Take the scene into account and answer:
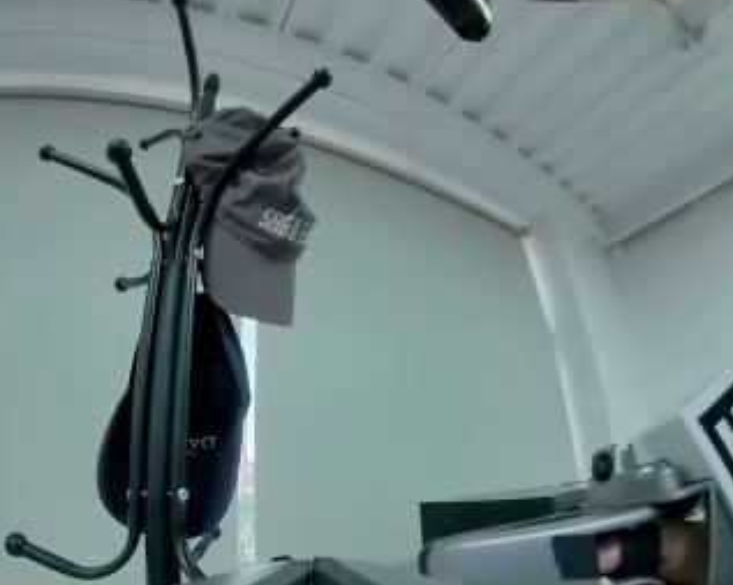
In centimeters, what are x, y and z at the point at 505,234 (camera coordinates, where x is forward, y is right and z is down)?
(229.9, 88.7, -39.2)

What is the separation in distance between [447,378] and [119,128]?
1.623m

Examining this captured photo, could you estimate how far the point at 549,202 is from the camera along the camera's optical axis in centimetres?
246.0

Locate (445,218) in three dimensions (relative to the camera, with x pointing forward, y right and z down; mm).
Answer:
(1962, 423, -405)

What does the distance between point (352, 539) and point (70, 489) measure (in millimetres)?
786

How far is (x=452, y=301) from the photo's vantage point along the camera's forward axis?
1630mm

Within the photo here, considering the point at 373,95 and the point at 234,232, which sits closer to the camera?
the point at 234,232

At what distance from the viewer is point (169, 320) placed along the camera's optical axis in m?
0.301

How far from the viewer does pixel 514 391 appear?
1589mm

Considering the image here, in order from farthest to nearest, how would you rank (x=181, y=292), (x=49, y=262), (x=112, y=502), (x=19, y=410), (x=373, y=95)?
(x=373, y=95) > (x=49, y=262) > (x=19, y=410) > (x=181, y=292) > (x=112, y=502)

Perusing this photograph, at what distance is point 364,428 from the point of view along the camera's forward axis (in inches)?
41.43

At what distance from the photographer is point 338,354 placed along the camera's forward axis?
1.143 metres

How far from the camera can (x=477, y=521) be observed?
0.613m

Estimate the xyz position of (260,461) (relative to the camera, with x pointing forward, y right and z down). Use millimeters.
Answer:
(823, -282, 445)

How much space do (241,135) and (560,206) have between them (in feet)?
8.810

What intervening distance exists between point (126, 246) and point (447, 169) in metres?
1.673

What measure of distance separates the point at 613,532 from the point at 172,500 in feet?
0.965

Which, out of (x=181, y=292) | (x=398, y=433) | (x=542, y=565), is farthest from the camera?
(x=398, y=433)

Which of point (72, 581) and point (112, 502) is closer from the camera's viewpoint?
point (112, 502)

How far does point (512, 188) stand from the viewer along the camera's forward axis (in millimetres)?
2259

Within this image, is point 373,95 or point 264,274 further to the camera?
point 373,95

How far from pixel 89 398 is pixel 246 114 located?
2.472ft

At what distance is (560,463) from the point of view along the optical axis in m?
1.577
